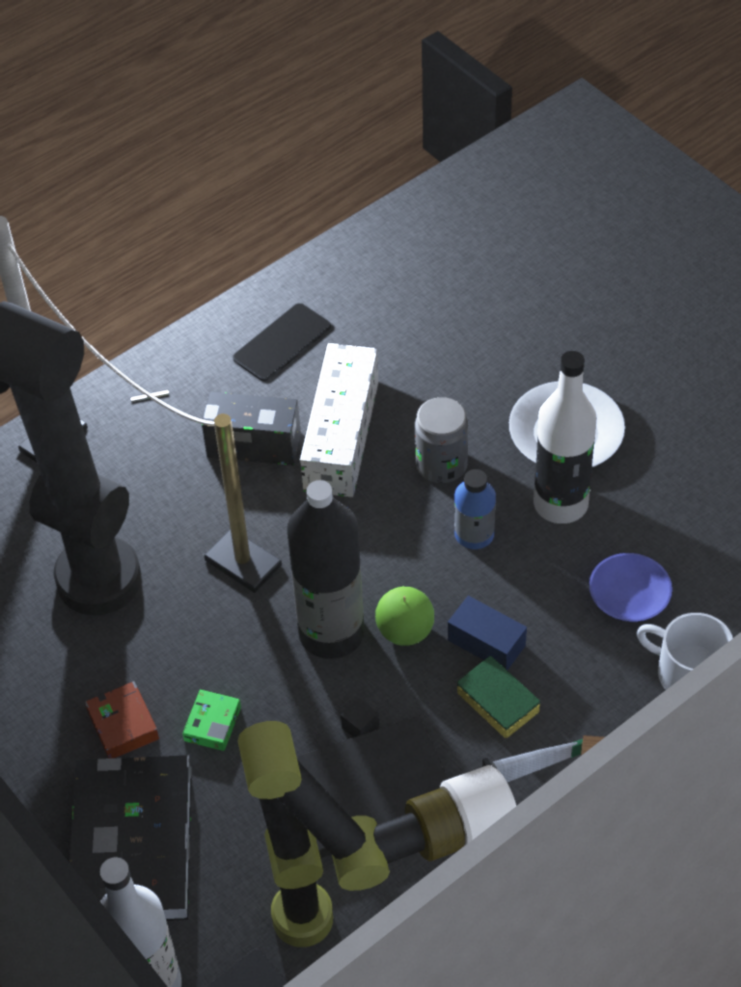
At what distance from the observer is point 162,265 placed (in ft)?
12.496

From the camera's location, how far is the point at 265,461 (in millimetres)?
2718

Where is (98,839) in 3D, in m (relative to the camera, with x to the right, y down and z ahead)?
(-0.331, 0.422, 2.342)

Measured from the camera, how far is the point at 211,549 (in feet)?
8.584

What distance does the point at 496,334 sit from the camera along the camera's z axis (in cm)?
285.4

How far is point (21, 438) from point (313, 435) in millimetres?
436

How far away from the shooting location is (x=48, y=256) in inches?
150.90

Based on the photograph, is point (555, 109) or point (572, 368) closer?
point (572, 368)

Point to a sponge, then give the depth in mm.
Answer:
[498, 697], 2449 mm

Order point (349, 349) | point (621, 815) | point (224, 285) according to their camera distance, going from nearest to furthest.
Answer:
point (621, 815)
point (349, 349)
point (224, 285)

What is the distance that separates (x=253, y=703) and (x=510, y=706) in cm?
33.3

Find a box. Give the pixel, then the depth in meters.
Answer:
[341, 418], 2.673 meters

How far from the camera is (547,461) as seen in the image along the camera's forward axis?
2.547 m

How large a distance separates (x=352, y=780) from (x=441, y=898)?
0.705 m

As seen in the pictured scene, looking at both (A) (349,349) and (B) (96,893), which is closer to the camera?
(B) (96,893)

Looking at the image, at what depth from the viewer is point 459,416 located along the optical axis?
2.619 metres

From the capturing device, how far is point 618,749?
5.759ft

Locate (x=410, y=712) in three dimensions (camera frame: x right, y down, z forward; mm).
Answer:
(52, 282, 2471)

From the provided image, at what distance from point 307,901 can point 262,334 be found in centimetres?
95.7
